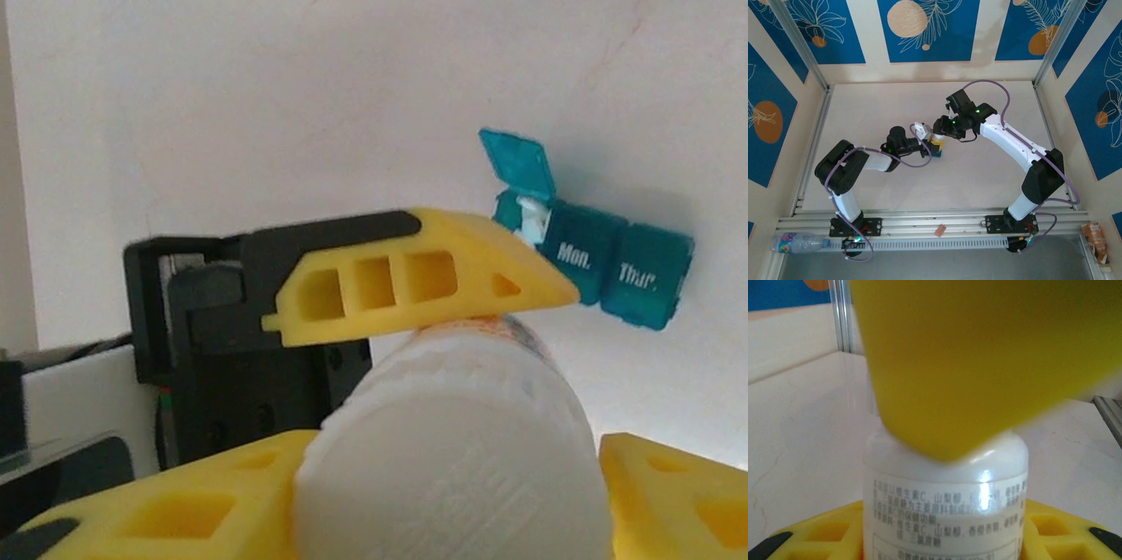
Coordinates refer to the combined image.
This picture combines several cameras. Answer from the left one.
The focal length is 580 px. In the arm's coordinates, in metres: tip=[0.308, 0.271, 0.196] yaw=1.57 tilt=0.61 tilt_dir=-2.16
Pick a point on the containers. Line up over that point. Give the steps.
Containers: at (612, 263)
Spot straight below the gripper: (462, 460)
Offset right in the image ≈ -0.019 m (measured parallel to the ground, though from here the point appears right of the landing spot)
Offset up in the image ≈ 0.010 m
Image right, in the arm's axes = (cos(yaw), sin(yaw)) = (cos(1.57), sin(1.57)) = (0.001, 1.000)
Image up, in the arm's axes = (-sin(yaw), cos(yaw)) = (-1.000, 0.001)
Move = offset right · image right + offset up · image up = -0.019 · (0.001, 1.000) + 0.010 · (-1.000, 0.001) = (-0.010, -0.019) m
Goal = tip + move = (0.308, 0.271) + (-0.010, -0.019) = (0.298, 0.252) m
Length of the move = √((-0.010)² + (-0.019)²) = 0.021 m
Already lined up (within 0.02 m)? 0.021 ≥ 0.02, so no
